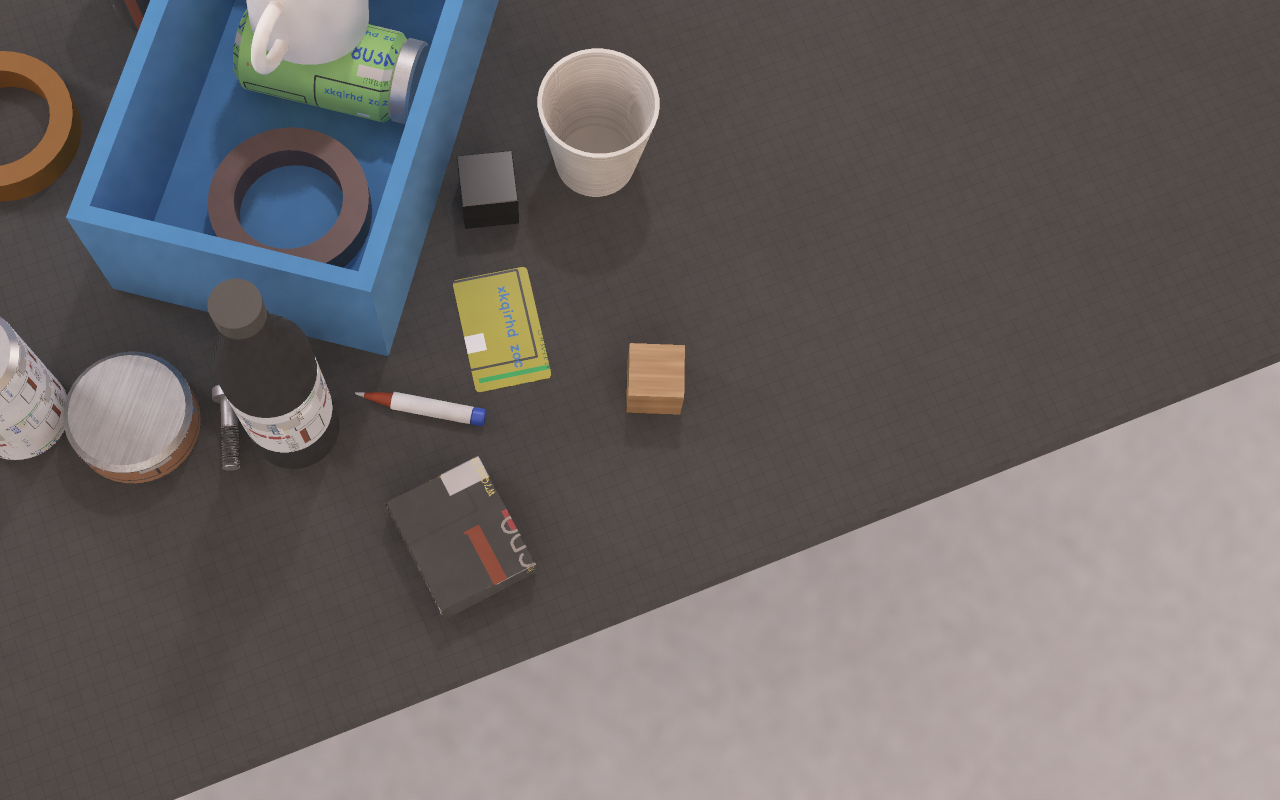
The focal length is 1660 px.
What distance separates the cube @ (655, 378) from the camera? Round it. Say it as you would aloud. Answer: one hundred thirteen centimetres
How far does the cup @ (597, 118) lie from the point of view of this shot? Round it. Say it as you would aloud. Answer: one hundred twenty-one centimetres
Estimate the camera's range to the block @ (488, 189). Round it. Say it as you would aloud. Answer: one hundred sixteen centimetres
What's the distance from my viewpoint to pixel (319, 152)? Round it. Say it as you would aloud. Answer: one hundred eighteen centimetres
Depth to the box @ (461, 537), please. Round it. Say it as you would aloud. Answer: one hundred nine centimetres
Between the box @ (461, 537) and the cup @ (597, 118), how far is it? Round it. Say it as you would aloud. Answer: thirty-three centimetres
